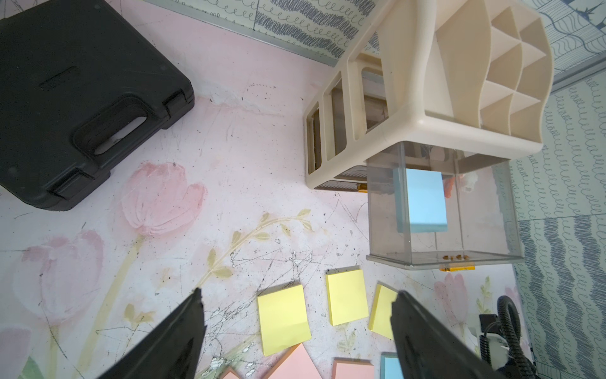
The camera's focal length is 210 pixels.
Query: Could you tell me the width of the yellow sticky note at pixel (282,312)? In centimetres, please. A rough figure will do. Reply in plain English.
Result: Side to side, the width of the yellow sticky note at pixel (282,312) is about 8 cm.
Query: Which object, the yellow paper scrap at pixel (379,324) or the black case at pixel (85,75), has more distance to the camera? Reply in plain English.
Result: Seen from the camera, of the yellow paper scrap at pixel (379,324) and the black case at pixel (85,75) the further one is the yellow paper scrap.
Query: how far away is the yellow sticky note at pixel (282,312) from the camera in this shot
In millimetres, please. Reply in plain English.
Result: The yellow sticky note at pixel (282,312) lies at roughly 339 mm from the camera.
